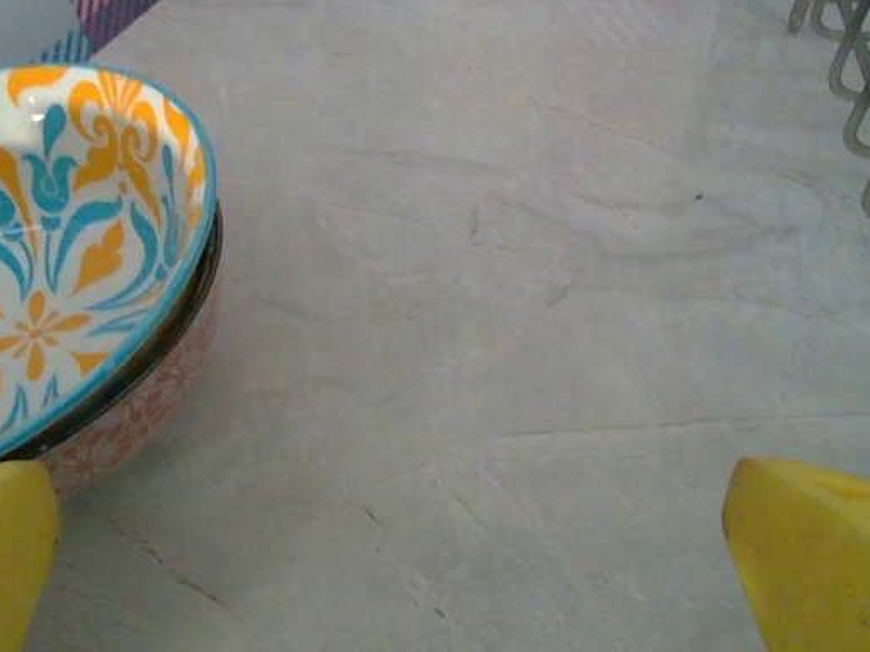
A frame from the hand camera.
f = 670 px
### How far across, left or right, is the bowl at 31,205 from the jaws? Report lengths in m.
Maybe 0.104 m left.

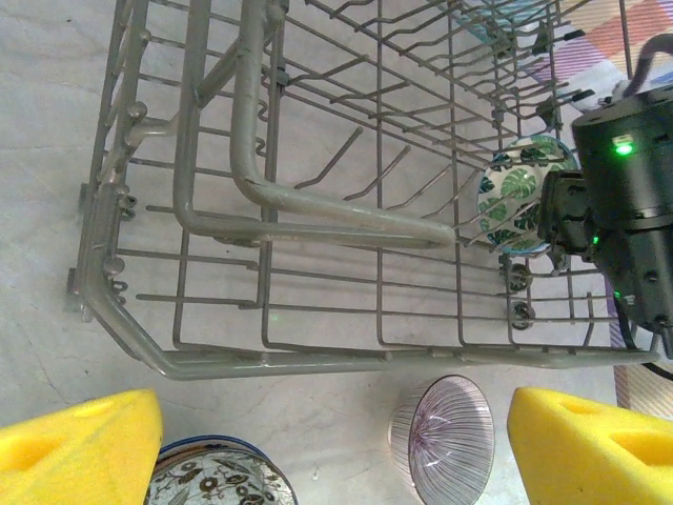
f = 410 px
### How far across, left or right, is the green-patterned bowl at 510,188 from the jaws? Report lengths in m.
Maybe 0.187 m right.

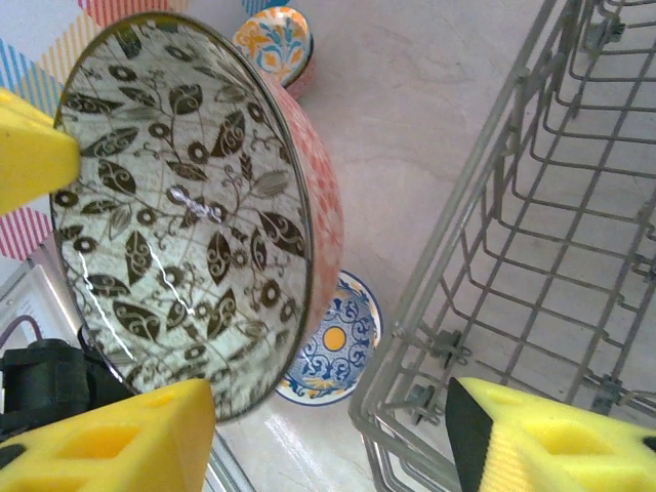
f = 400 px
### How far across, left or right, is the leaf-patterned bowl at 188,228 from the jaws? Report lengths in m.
Maybe 0.058 m left.

